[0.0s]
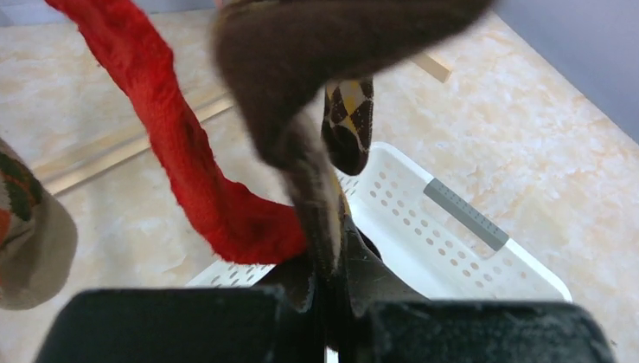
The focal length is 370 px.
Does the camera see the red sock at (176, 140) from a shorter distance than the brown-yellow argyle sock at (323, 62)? No.
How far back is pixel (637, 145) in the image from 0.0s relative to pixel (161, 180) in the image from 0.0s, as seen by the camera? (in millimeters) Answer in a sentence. That's about 140 millimetres.
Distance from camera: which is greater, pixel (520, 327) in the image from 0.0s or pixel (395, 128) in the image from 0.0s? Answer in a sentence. I think pixel (395, 128) in the image from 0.0s.
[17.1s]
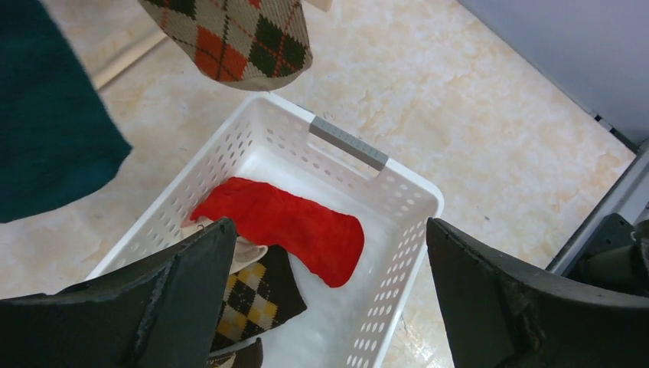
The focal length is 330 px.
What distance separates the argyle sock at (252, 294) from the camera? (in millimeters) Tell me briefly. 309 millimetres, roughly.
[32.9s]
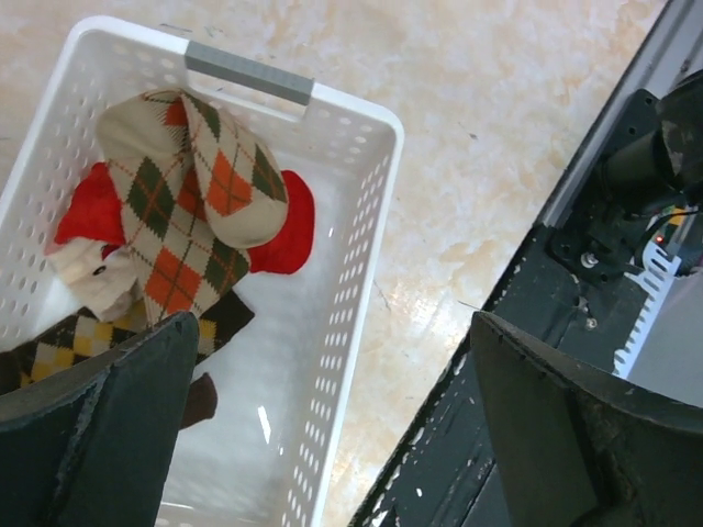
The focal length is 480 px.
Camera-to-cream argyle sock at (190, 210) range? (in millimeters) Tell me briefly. Around 326 millimetres.
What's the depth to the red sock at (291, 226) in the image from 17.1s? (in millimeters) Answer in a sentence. The red sock at (291, 226) in the image from 17.1s sits about 326 millimetres away.
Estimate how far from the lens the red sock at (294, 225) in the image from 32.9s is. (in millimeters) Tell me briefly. 352 millimetres, roughly.
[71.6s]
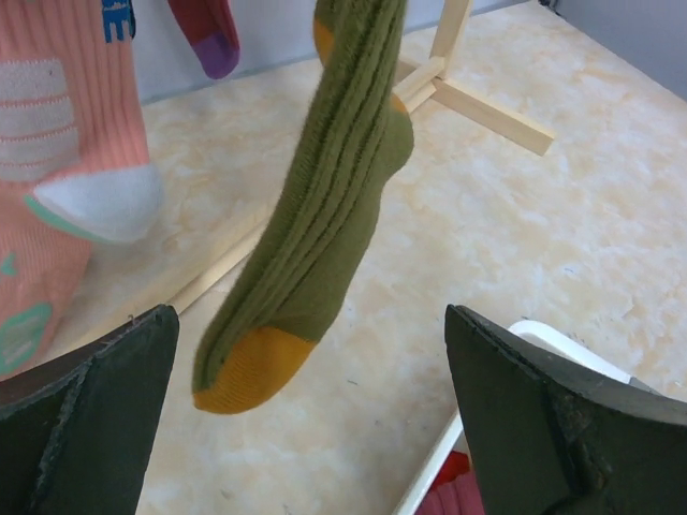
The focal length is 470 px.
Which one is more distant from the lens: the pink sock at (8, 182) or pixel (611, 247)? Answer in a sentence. It would be pixel (611, 247).
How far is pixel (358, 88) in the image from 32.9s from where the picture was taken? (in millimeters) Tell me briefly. 399 millimetres, roughly.
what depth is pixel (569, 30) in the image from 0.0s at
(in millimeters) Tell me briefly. Looks like 646 millimetres.
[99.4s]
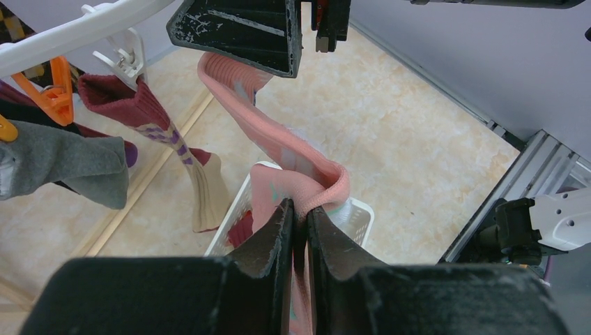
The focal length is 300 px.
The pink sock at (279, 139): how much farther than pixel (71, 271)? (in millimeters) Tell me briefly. By about 133 millimetres.
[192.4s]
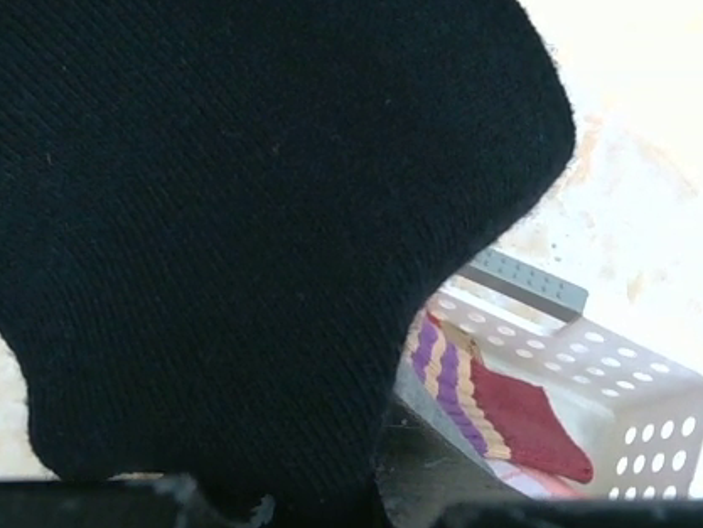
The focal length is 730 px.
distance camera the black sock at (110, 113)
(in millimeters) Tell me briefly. About 76 millimetres.
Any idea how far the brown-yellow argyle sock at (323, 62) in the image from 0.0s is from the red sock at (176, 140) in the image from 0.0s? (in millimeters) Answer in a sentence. They're about 54 millimetres apart.
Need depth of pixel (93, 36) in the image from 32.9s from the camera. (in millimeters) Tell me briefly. 274 millimetres.
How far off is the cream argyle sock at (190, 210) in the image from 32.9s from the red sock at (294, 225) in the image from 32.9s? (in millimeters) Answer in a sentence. I get 74 millimetres.
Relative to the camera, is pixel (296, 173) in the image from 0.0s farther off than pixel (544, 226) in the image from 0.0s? No.
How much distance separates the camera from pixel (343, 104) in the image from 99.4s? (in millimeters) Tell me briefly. About 657 millimetres.
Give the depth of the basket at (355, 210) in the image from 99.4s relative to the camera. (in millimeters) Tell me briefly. Approximately 487 millimetres.
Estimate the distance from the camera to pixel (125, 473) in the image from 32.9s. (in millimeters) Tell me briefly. Estimated at 97 millimetres.
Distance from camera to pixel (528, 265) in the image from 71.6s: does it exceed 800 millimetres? No.
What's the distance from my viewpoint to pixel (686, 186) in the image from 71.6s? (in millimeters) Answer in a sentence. It's about 478 millimetres away.
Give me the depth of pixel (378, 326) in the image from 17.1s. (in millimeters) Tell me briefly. Looks like 264 millimetres.
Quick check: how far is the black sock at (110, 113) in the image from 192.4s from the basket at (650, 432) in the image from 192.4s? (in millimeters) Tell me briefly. Around 310 millimetres.
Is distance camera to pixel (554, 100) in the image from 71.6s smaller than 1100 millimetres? Yes.
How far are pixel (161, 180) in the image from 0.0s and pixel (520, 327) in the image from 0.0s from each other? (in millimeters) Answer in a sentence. My estimate is 400 millimetres.
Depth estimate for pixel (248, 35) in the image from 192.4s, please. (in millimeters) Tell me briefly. 79 millimetres, roughly.
